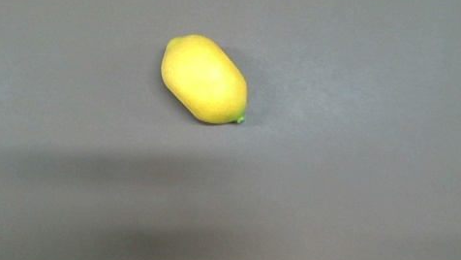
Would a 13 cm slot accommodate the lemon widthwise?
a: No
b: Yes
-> b
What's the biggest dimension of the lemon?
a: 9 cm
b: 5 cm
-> a
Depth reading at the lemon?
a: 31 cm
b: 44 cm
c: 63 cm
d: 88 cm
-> a
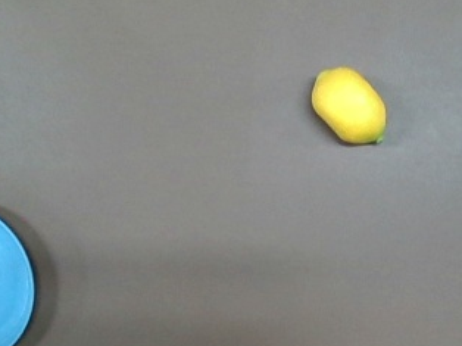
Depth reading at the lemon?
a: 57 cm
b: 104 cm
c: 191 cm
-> a
